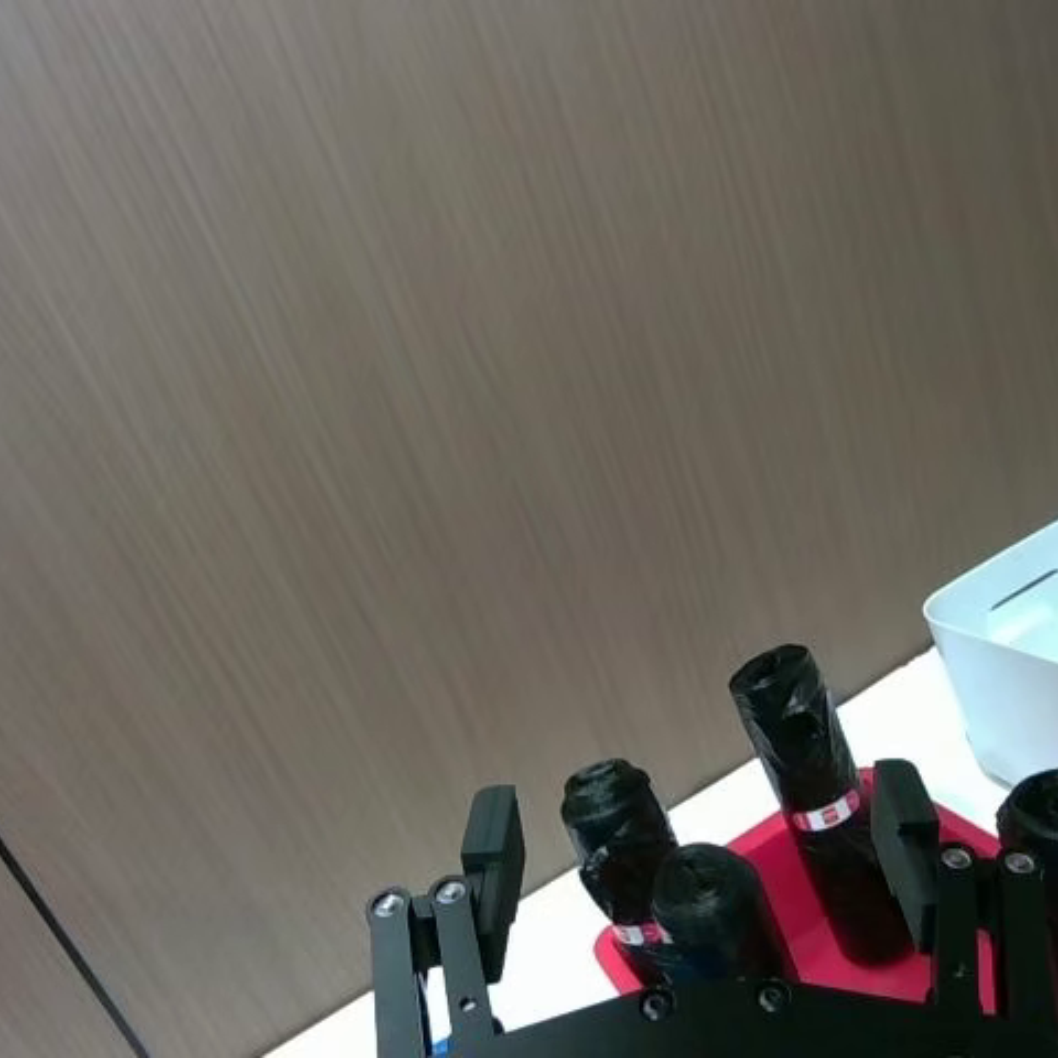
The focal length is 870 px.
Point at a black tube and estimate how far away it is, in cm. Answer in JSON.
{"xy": [776, 688], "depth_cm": 39.8}
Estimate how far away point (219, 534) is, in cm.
46.9
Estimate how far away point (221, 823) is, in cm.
48.5
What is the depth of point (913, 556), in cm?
68.9
